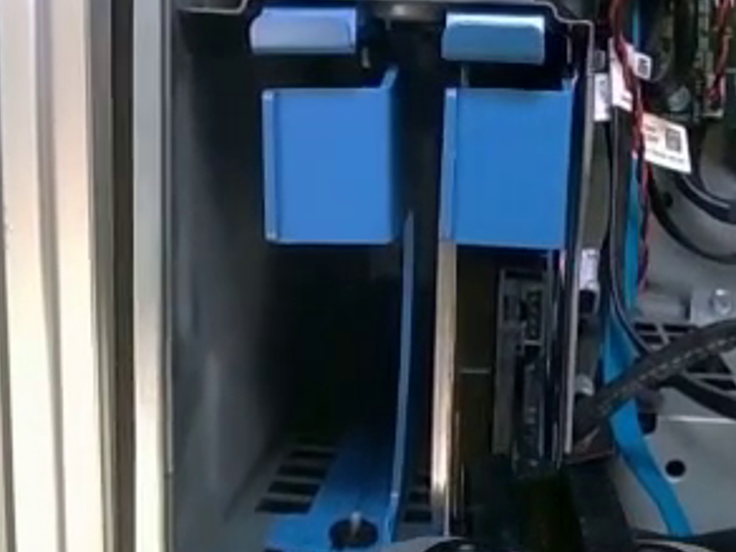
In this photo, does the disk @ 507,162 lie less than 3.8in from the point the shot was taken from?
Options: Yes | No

No

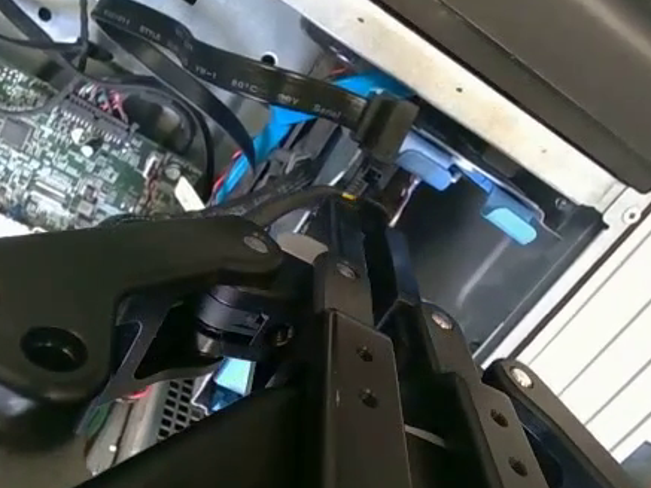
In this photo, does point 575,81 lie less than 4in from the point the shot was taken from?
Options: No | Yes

No

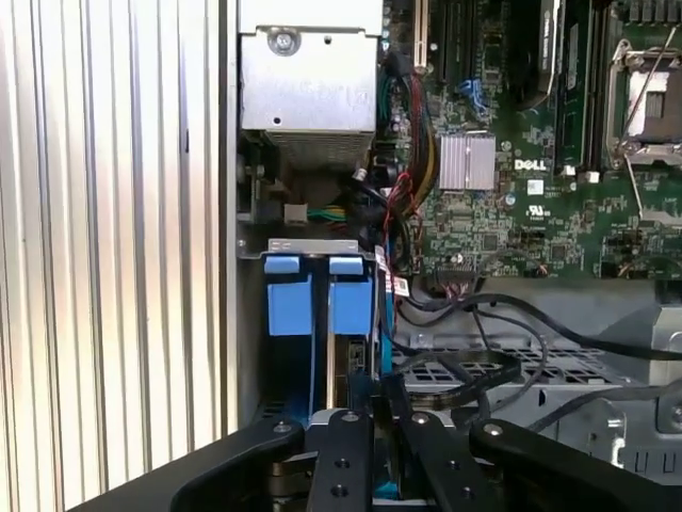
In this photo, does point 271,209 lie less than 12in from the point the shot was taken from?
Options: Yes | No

Yes

